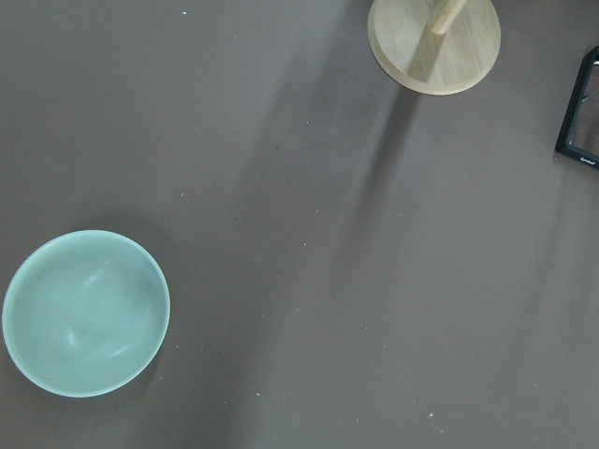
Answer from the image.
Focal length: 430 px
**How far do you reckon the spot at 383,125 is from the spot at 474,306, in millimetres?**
209

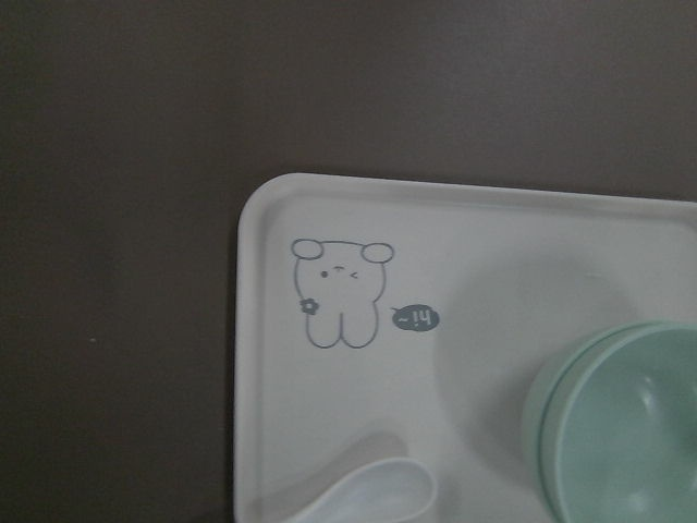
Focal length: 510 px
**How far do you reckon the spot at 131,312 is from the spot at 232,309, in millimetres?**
55

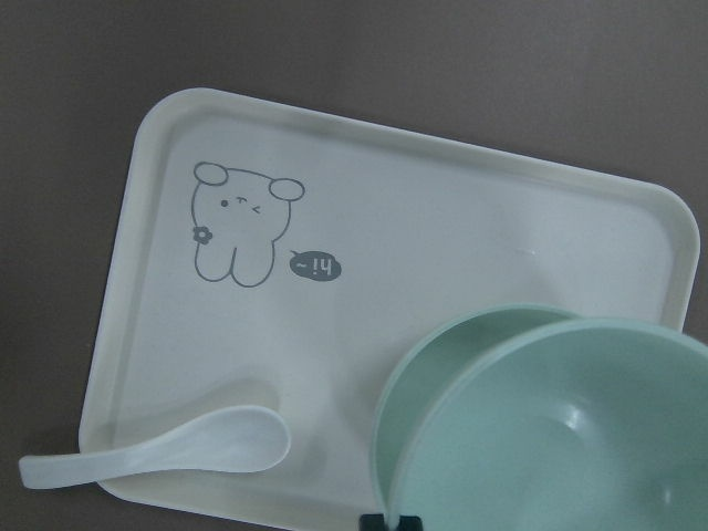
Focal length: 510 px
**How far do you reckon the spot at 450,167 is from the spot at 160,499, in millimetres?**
240

